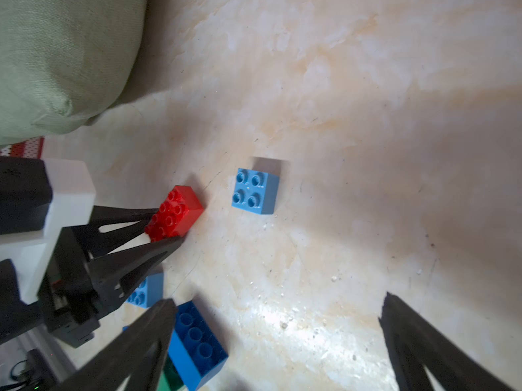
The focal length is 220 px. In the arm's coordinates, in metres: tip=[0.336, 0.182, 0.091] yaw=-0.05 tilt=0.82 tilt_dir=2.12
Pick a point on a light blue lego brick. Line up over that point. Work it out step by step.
Light blue lego brick: at (256, 184)
Going straight down, the gripper lands at: (333, 282)
Gap right in the picture ~ -0.054 m
Gap up in the picture ~ 0.069 m
Picture right, in the arm's axes = (cos(yaw), sin(yaw)) = (cos(-0.05), sin(-0.05)) = (0.999, -0.050)
Picture up, in the arm's axes = (-sin(yaw), cos(yaw)) = (0.050, 0.999)
Move = gap right * picture right + gap up * picture up = -0.054 * (0.999, -0.050) + 0.069 * (0.050, 0.999) = (-0.050, 0.072) m
Goal = tip + move = (0.336, 0.182) + (-0.050, 0.072) = (0.286, 0.254) m
Length of the move = sqrt((-0.050)**2 + 0.072**2) = 0.088 m
Lined up before moving (within 0.02 m)? 0.088 >= 0.02, so no
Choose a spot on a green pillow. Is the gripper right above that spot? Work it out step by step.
Green pillow: at (46, 50)
Going straight down, the gripper lands at: (333, 282)
Gap right in the picture ~ -0.206 m
Gap up in the picture ~ 0.176 m
Picture right, in the arm's axes = (cos(yaw), sin(yaw)) = (cos(-0.05), sin(-0.05)) = (0.999, -0.050)
Picture up, in the arm's axes = (-sin(yaw), cos(yaw)) = (0.050, 0.999)
Move = gap right * picture right + gap up * picture up = -0.206 * (0.999, -0.050) + 0.176 * (0.050, 0.999) = (-0.197, 0.186) m
Goal = tip + move = (0.336, 0.182) + (-0.197, 0.186) = (0.139, 0.368) m
Length of the move = sqrt((-0.197)**2 + 0.186**2) = 0.271 m
Lined up (within 0.02 m)? 0.271 >= 0.02, so no
